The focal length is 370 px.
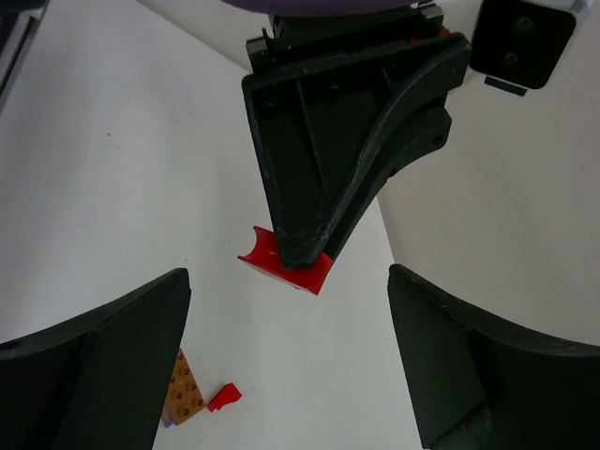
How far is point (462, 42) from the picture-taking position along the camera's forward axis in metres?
0.154

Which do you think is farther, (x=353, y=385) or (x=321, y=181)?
(x=353, y=385)

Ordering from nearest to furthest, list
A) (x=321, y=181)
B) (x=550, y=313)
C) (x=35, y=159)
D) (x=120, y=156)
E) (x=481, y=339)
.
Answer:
(x=481, y=339) < (x=321, y=181) < (x=35, y=159) < (x=120, y=156) < (x=550, y=313)

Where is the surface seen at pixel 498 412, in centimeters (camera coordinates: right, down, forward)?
(3.6, 3.4, 6.7)

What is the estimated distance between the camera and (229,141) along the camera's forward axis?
611 mm

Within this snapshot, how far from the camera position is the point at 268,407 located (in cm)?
43.7

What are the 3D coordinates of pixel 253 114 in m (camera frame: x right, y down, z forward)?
(-0.020, -0.048, 0.156)

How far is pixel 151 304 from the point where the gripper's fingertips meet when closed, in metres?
0.055

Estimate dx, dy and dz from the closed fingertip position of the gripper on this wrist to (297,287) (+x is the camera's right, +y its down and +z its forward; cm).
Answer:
(0.3, 0.4, -0.2)

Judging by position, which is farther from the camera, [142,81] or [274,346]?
[142,81]

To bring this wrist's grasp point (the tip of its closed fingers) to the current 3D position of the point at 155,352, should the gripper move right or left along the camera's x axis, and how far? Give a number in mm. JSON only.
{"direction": "left", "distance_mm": 40}

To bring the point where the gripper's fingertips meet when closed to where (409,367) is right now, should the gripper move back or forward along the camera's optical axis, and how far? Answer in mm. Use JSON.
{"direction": "back", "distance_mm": 26}

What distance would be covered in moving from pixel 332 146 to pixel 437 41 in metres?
0.063

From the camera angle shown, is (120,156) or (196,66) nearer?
(120,156)

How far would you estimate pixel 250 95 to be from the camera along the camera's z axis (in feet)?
0.514

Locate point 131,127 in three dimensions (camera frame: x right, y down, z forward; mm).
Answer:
(-226, -134, 489)

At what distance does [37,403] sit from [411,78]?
0.157m

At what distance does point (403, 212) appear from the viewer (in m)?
0.866

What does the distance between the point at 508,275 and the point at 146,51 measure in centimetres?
71.6

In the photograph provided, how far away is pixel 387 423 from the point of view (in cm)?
56.0

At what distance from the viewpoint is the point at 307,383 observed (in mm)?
491

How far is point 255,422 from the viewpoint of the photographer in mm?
417

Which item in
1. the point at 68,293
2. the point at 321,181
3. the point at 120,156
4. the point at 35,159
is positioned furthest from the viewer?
the point at 120,156

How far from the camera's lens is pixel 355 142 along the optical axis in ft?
0.508

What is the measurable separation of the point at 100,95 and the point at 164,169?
0.124 meters

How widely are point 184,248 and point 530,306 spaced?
1.854 feet

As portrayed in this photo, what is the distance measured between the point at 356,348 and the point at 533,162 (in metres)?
0.471
